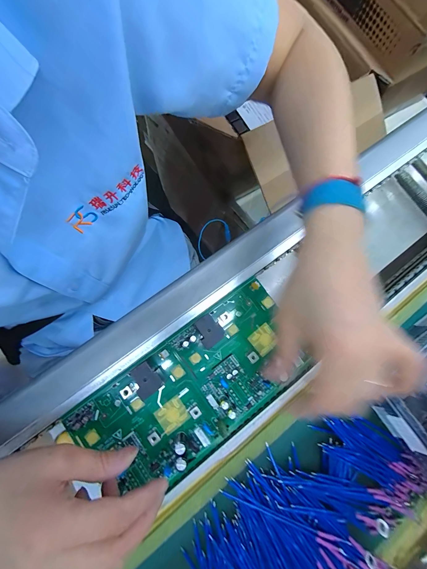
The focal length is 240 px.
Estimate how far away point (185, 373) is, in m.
0.237
